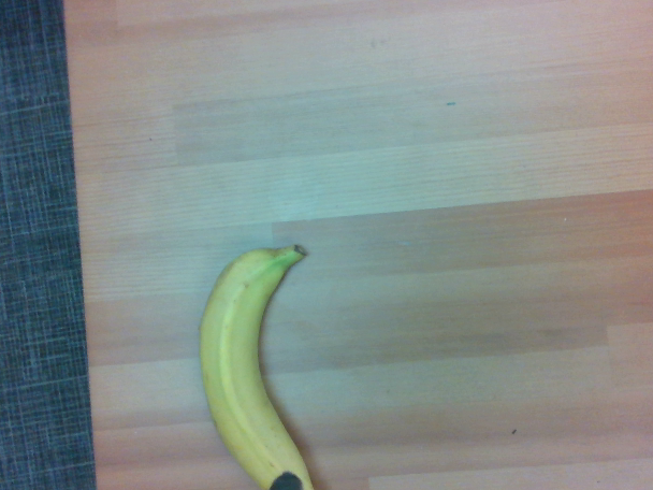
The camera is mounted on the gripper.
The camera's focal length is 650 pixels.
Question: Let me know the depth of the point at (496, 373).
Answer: 42.9 cm

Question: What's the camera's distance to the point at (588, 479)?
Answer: 42.1 cm

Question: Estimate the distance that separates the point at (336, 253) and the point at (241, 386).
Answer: 10.6 cm

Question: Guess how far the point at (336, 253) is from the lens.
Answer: 43.6 cm

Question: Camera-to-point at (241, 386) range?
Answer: 40.6 cm

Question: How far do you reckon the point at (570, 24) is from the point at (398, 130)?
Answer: 13.9 cm

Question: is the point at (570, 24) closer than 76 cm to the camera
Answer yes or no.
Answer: yes

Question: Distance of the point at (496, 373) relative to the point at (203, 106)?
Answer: 26.6 cm

